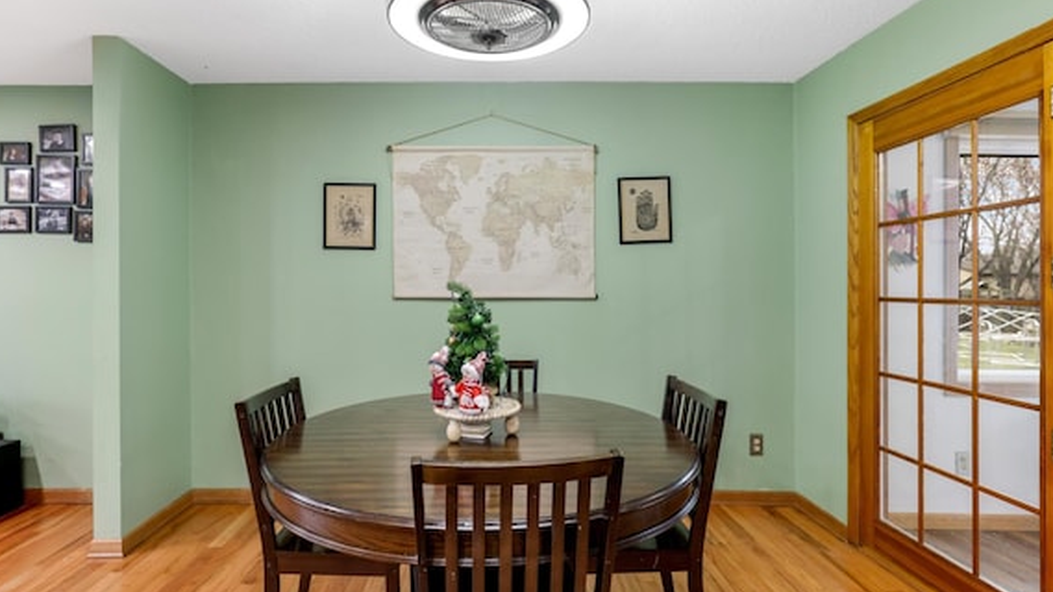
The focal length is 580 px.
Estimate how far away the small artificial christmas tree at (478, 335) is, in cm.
200.0
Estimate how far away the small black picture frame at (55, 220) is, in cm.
344.1
